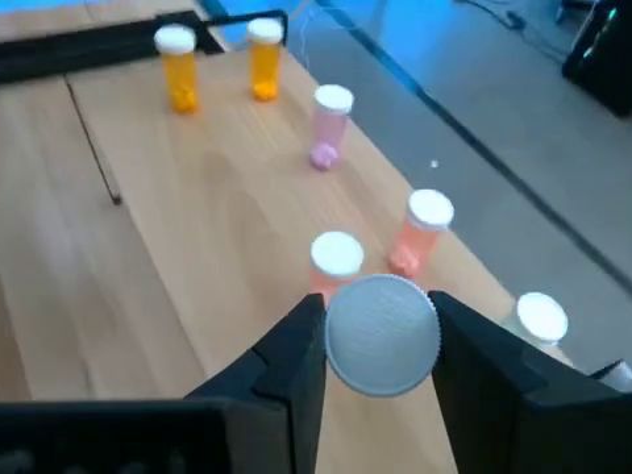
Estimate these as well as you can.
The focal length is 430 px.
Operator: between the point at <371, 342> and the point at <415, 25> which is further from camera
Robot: the point at <415, 25>
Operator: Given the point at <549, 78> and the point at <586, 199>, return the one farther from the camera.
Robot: the point at <549, 78>
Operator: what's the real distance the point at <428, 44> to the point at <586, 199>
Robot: 124 centimetres
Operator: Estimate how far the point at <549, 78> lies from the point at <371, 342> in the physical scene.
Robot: 278 centimetres
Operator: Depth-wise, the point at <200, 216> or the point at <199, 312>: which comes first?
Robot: the point at <199, 312>
